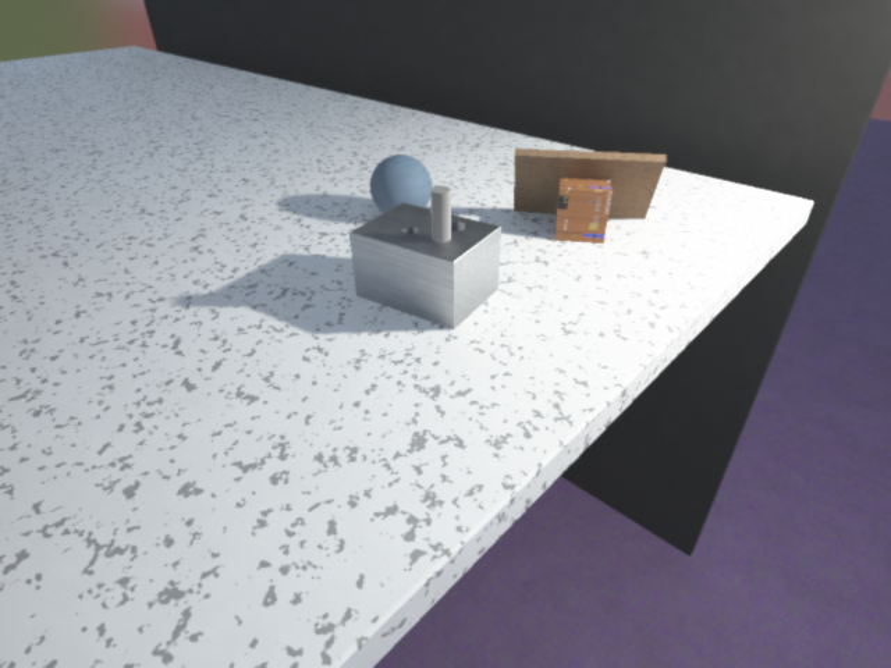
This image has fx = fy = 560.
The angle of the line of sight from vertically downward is 55°.
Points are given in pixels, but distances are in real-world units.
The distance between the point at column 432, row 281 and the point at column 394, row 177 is 191 mm.
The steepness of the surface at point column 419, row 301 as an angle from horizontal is 90°.
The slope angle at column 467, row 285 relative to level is 90°.
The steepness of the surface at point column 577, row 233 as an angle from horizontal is 90°.
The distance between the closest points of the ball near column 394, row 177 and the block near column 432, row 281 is 75 mm.
